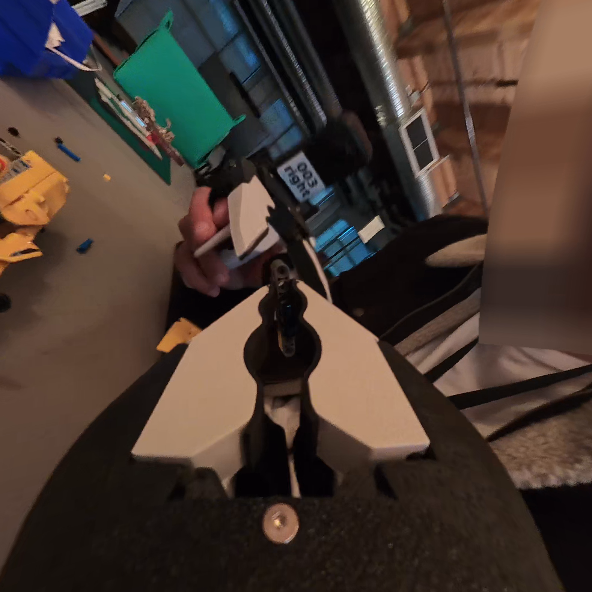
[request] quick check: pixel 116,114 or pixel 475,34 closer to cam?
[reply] pixel 116,114
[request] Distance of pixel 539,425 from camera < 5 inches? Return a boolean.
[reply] false
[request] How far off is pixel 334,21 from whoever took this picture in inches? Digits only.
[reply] 160.6
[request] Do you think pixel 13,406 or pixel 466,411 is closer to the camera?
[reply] pixel 13,406
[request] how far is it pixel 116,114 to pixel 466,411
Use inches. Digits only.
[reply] 36.0
